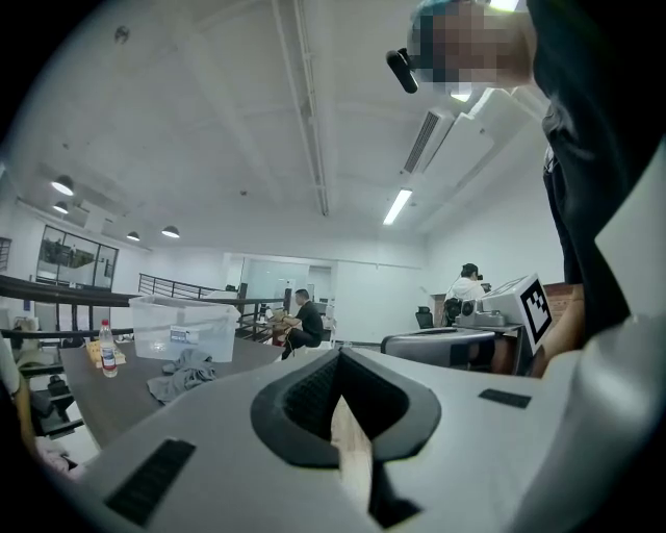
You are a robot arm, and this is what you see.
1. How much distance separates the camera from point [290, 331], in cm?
210.0 centimetres
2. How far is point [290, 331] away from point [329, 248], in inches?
100.4 inches
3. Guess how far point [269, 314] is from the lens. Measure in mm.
2255 millimetres
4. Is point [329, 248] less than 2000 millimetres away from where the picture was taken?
no
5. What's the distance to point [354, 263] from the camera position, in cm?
411.4 centimetres
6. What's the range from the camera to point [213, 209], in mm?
4260 millimetres
